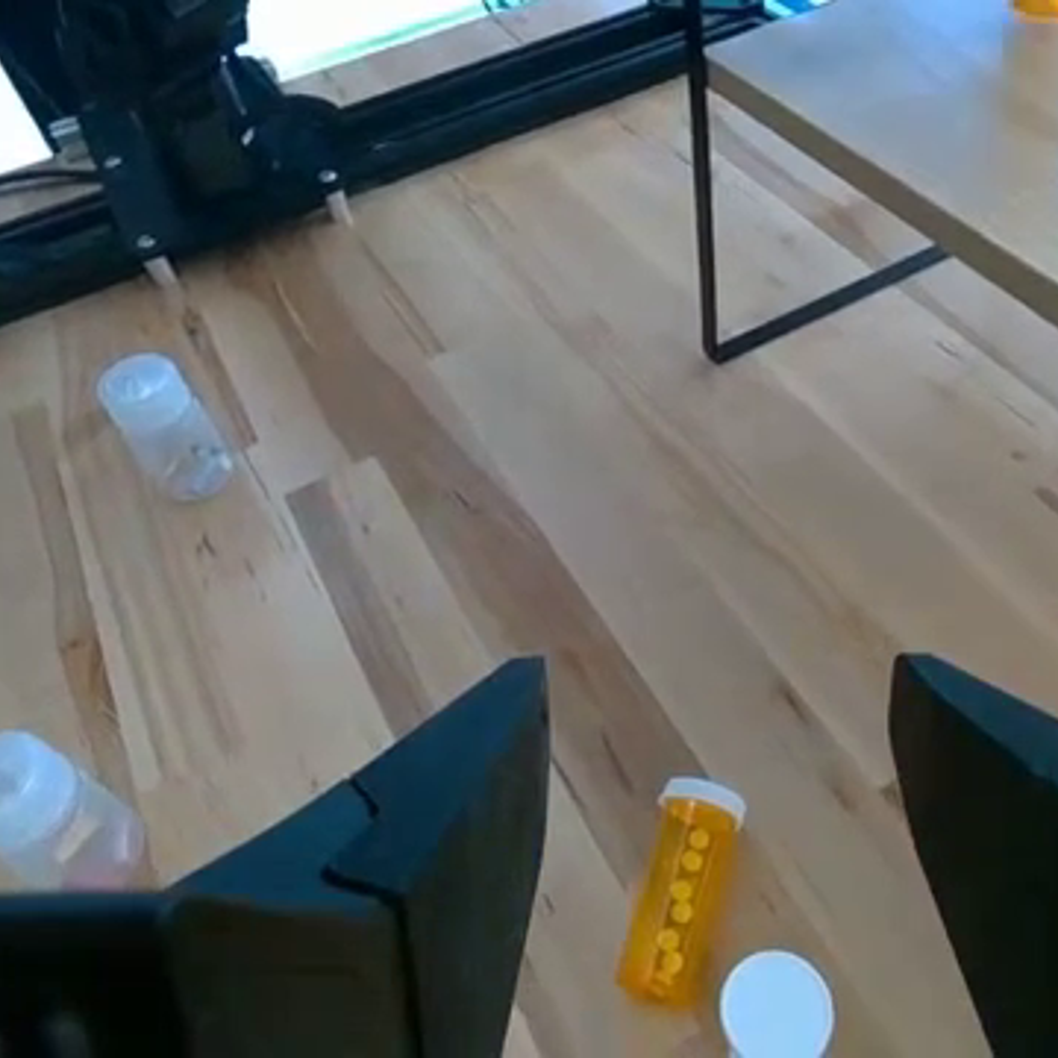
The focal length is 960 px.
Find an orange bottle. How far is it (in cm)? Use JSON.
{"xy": [700, 806], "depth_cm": 29.6}
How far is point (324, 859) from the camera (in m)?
0.062
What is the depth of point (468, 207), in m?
0.570
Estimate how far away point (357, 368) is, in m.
0.481
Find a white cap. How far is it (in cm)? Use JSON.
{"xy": [774, 1003], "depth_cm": 22.3}
